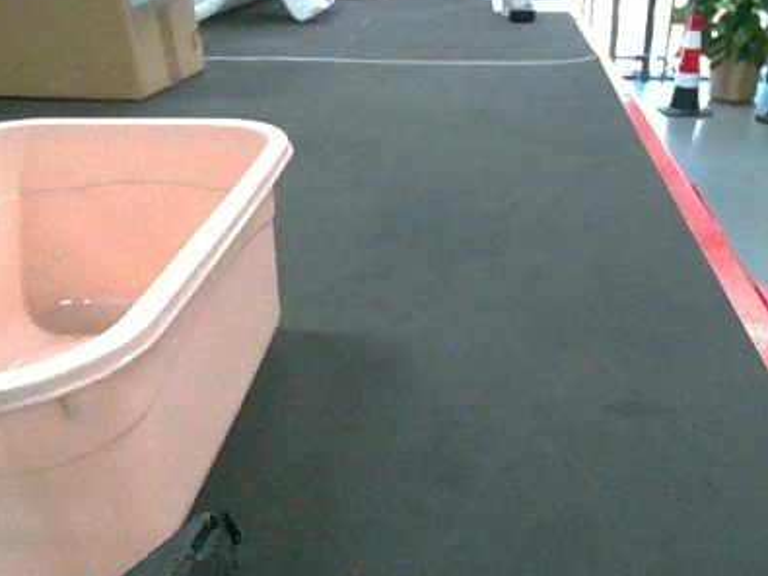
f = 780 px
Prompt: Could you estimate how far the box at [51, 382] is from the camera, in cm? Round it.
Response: 27 centimeters

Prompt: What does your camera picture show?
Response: It shows an open pink plastic bin on a long dark grey surface, with a cardboard box behind it and a bright floor area off to the right.

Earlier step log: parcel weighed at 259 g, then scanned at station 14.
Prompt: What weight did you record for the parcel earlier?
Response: 259 g

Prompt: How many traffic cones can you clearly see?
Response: I can clearly see one traffic cone.

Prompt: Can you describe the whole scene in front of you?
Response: A long dark grey surface stretches away from me, with a pale pink plastic bin on the left and a brown cardboard box beyond it. A red strip runs along the right edge of the surface. Past that edge there is a shiny floor with a striped traffic cone and a leafy potted plant.

